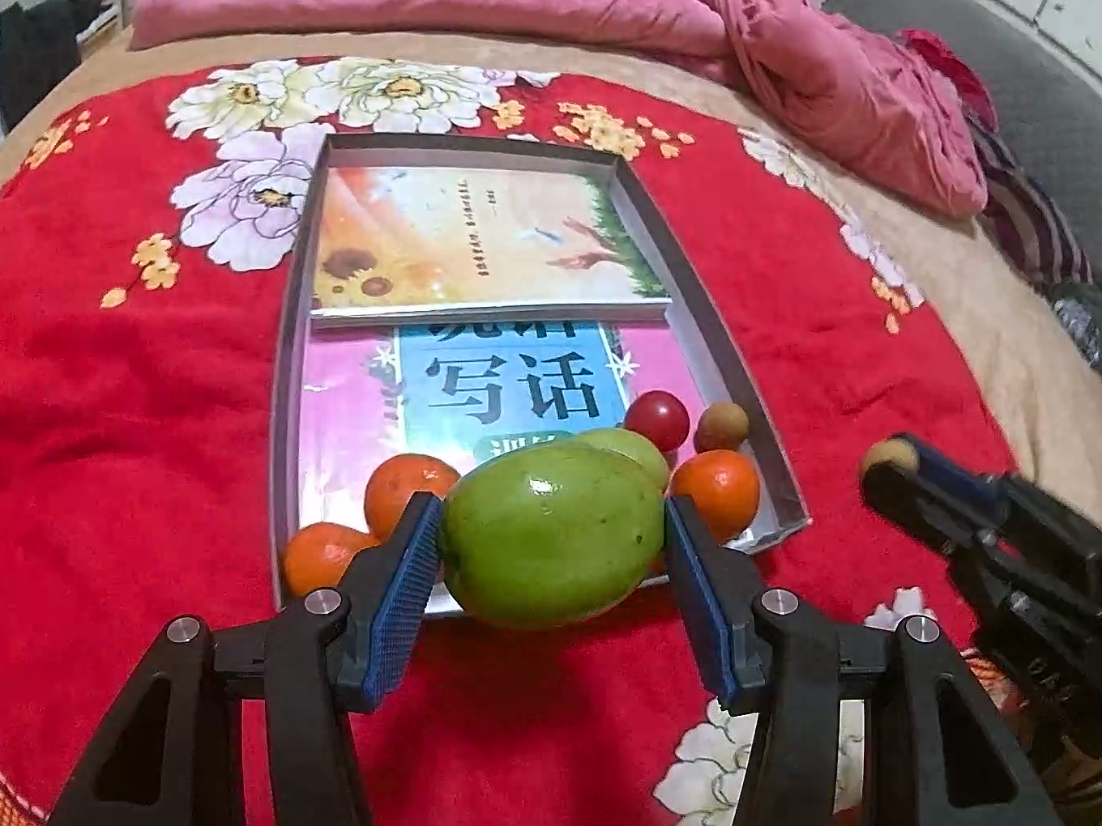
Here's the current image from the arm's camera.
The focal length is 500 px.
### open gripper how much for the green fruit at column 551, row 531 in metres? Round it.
About 0.05 metres.

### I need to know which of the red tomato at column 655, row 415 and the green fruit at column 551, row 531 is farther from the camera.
Looks like the red tomato.

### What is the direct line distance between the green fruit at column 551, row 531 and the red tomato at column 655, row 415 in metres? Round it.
I get 0.14 metres.

